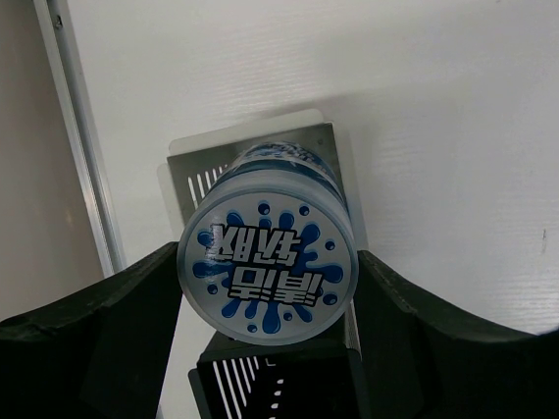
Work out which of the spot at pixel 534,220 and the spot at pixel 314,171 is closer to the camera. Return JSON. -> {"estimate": "spot at pixel 314,171"}
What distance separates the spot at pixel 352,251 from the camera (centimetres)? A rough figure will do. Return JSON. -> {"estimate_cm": 13}
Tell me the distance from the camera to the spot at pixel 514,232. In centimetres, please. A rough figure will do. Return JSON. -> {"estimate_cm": 26}
